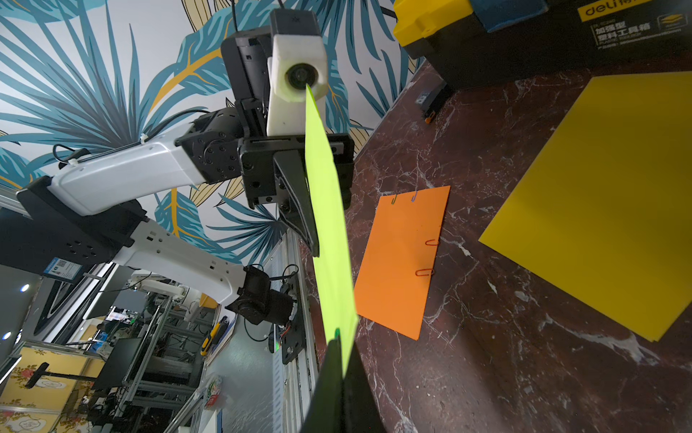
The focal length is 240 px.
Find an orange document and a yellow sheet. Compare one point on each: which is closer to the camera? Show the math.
Orange document: pixel (393, 284), depth ≈ 37.4 cm
Yellow sheet: pixel (592, 221), depth ≈ 22.4 cm
Depths: 22.4 < 37.4
Closer: yellow sheet
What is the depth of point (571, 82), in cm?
29.1
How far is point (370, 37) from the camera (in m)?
0.62
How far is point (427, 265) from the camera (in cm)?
34.0
